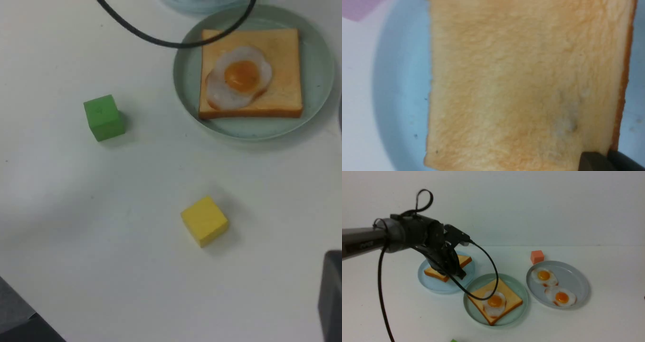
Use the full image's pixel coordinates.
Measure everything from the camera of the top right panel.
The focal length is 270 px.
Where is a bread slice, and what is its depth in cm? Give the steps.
Location: (524, 93)
Opposite edges: (430, 97), (623, 102)
Span in pixels = √((623 - 430)² + (102 - 97)²) = 193 px
Physical span ≈ 10.3 cm
Depth = focal length · physical span / span in pixels = 270 · 10.3 / 193 = 14.4 cm
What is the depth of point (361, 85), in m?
0.205
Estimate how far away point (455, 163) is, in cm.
15.7
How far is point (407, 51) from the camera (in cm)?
18.9
